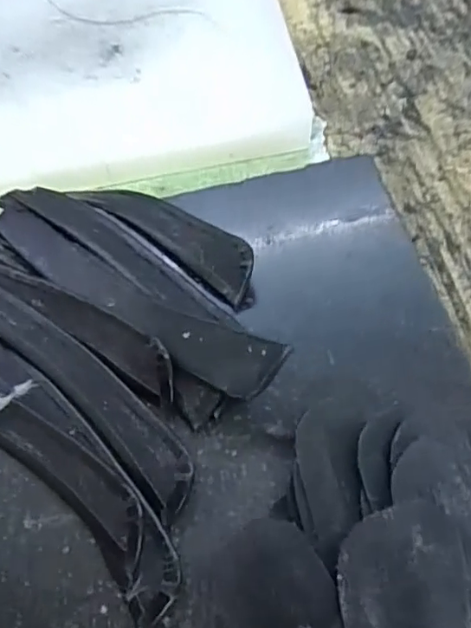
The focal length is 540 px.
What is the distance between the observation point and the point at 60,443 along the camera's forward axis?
204mm

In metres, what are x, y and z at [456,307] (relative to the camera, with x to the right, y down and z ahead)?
(0.106, 0.001, 0.274)

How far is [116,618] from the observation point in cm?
16.8

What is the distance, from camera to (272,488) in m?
0.19

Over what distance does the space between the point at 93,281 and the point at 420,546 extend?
0.575 feet

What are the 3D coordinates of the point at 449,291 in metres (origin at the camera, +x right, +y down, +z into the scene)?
(0.104, -0.007, 0.280)

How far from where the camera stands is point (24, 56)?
1.254 feet

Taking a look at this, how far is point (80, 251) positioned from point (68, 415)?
0.08 meters

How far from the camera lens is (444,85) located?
374mm

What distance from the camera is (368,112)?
366mm

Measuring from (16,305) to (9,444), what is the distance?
6.9 cm

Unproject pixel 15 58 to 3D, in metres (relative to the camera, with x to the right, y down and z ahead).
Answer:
(-0.146, -0.160, 0.392)

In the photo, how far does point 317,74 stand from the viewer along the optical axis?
393 millimetres

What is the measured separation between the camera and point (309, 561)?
0.15 m

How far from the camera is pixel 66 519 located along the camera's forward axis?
0.630 feet

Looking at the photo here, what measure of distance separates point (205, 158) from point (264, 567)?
24.8 cm
